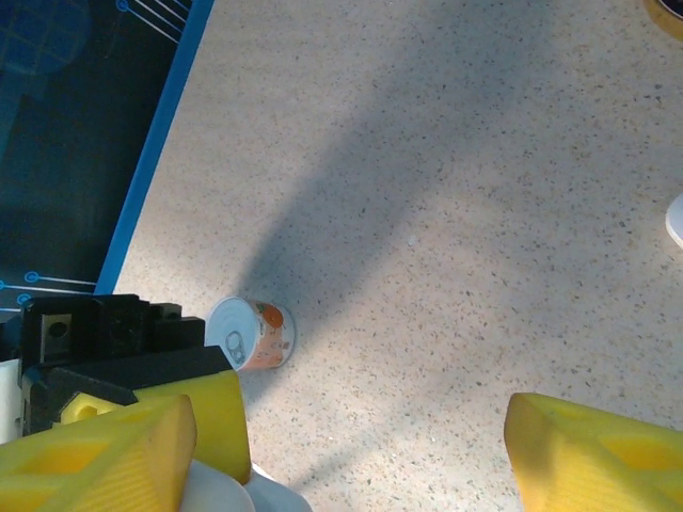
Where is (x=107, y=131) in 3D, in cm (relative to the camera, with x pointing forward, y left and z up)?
(65.0, 37.0, 20.2)

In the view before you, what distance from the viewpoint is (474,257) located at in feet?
1.18

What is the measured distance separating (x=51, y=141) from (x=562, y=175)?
25.97 inches

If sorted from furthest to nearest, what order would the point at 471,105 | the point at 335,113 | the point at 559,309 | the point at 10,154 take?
the point at 10,154 > the point at 335,113 > the point at 471,105 > the point at 559,309

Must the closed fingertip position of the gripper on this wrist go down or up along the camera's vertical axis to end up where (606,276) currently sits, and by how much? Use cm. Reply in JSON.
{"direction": "up", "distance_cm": 2.2}

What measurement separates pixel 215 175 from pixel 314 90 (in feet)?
0.59

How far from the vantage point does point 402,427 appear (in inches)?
14.48

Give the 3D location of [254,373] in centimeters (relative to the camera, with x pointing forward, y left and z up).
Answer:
(47.1, 10.0, -12.8)

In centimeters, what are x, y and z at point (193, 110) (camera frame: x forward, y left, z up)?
(62.1, 22.3, 22.4)

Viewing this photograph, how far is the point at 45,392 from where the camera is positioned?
13.6 cm

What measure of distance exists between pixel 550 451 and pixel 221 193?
53.4cm

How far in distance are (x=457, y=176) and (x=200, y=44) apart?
492mm

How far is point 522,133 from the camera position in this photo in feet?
1.16

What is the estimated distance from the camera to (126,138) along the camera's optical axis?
0.68 m

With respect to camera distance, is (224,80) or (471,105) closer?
(471,105)

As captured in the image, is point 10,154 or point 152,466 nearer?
point 152,466

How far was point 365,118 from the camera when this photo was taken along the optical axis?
445 mm

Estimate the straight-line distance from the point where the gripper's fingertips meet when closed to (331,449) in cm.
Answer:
34.3

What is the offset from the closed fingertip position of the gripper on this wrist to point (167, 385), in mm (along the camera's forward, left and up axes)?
(36, 56, -4)

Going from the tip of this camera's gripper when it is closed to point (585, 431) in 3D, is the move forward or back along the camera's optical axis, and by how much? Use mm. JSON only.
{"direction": "back", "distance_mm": 23}

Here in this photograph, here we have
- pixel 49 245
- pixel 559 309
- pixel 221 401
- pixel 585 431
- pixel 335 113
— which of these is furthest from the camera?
pixel 49 245

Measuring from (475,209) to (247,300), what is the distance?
0.766ft

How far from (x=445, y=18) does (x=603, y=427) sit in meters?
0.44

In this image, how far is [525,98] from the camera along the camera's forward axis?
0.36m

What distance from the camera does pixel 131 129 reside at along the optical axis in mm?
678

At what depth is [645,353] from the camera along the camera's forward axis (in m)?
0.28
